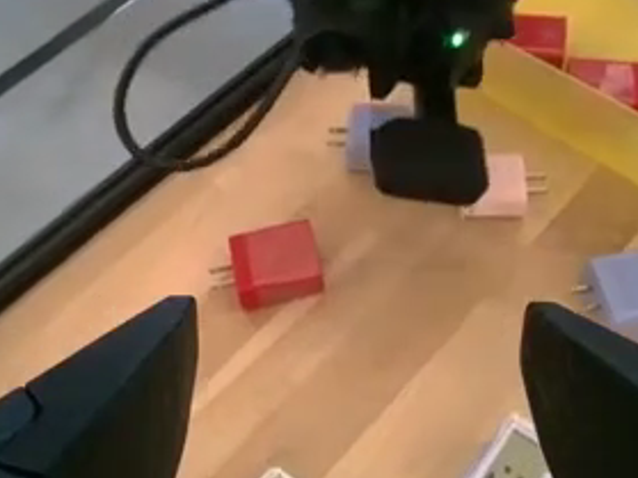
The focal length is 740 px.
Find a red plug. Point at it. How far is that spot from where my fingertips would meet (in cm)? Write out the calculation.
Where the fingertips would meet: pixel (356, 331), depth ~ 11.0 cm
Red plug: pixel (273, 252), depth ~ 47.8 cm
Ahead = object depth - fingertip depth = 47.8 - 11.0 = 36.8 cm
Right of the fingertips ~ -2.0 cm
Down from the fingertips ~ 1.4 cm
Straight-line distance = sqrt(ahead**2 + right**2 + down**2) = sqrt(36.8**2 + (-2.0)**2 + 1.4**2) = 36.9 cm
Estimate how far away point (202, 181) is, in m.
0.557
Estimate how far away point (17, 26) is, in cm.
207.4
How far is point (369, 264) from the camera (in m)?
0.496
